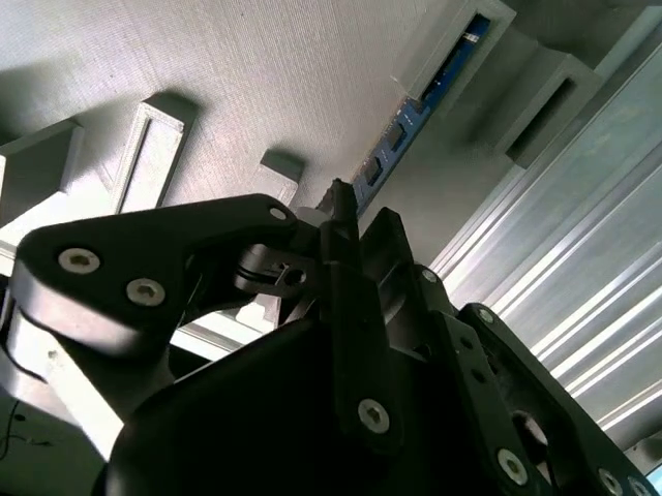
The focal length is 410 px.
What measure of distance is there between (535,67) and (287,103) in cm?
8.8

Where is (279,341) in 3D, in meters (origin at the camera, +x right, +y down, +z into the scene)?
(-0.010, 0.019, 0.081)

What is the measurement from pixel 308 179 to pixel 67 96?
3.86 inches

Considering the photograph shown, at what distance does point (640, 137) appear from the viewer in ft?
0.54

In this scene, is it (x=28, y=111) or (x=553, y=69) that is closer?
(x=553, y=69)

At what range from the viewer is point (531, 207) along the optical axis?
0.592 feet

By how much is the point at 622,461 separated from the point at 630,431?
8.79 inches

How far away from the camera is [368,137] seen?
16.1 cm

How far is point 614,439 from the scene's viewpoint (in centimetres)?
26.2

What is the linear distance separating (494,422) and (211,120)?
0.458ft

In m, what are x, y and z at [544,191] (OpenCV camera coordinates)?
(0.093, -0.023, 0.177)

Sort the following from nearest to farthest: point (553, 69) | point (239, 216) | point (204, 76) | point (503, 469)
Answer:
1. point (503, 469)
2. point (239, 216)
3. point (553, 69)
4. point (204, 76)

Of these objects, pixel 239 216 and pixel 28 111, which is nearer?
pixel 239 216

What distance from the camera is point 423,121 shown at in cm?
13.5

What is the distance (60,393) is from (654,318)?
0.26 meters

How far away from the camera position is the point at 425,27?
0.458 feet

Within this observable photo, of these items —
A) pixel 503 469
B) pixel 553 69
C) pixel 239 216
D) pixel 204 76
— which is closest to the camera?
pixel 503 469

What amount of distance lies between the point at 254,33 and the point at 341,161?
56 millimetres

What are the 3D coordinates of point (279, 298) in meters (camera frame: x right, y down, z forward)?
(-0.014, 0.015, 0.115)

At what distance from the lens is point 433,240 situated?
7.32 inches

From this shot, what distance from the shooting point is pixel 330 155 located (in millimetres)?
166

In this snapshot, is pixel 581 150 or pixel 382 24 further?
pixel 581 150

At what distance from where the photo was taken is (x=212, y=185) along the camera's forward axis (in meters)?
0.17
